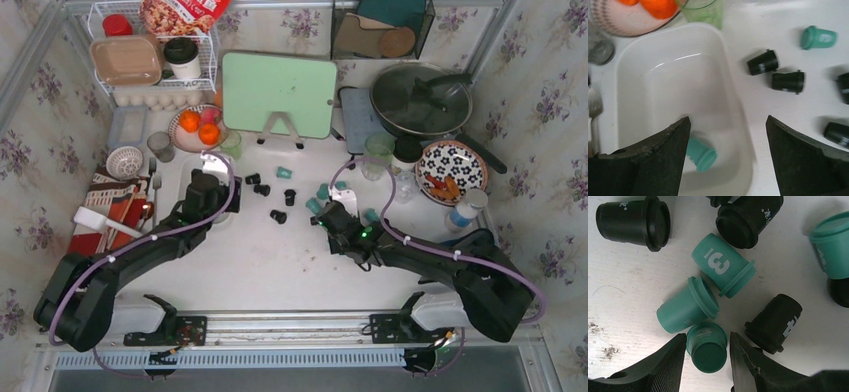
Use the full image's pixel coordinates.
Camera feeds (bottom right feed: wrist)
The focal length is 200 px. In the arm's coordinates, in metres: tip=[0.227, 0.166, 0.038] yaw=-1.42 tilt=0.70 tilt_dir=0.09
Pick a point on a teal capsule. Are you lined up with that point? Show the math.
Teal capsule: pixel (707, 347)
Where the gripper would land, going straight down: (700, 339)
Error right in the picture ≈ 0.005 m
Error up in the picture ≈ -0.003 m
Picture right, in the arm's axes = (cos(yaw), sin(yaw)) = (cos(-1.42), sin(-1.42)) = (0.150, -0.989)
Picture up, in the arm's axes = (-sin(yaw), cos(yaw)) = (0.989, 0.150)
Move = error right · picture right + error up · picture up = 0.005 · (0.150, -0.989) + (-0.003) · (0.989, 0.150) = (-0.002, -0.005) m
Target = tip + move = (0.227, 0.166) + (-0.002, -0.005) = (0.225, 0.161) m
Length of the move = √((-0.002)² + (-0.005)²) = 0.005 m
Lined up (within 0.02 m)? 0.005 < 0.02, so yes
